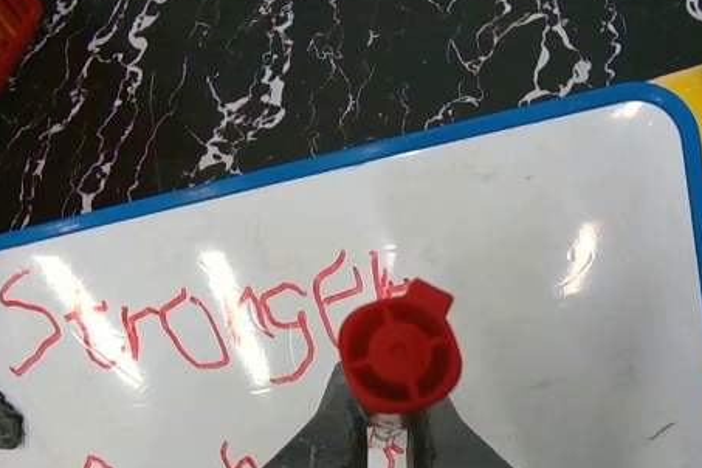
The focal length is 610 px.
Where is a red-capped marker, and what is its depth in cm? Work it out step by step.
Location: (399, 349)
Opposite edges: (391, 297), (409, 412)
Span in pixels = sqrt((409 - 391)^2 + (412 - 297)^2) = 116 px
Actual span: about 1.6 cm
Depth = focal length * actual span / span in pixels = 610 * 1.6 / 116 = 8.4 cm
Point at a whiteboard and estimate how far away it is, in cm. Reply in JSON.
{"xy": [157, 330], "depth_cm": 22.7}
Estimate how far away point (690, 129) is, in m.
0.199
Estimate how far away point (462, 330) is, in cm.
21.2
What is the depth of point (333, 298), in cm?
21.6
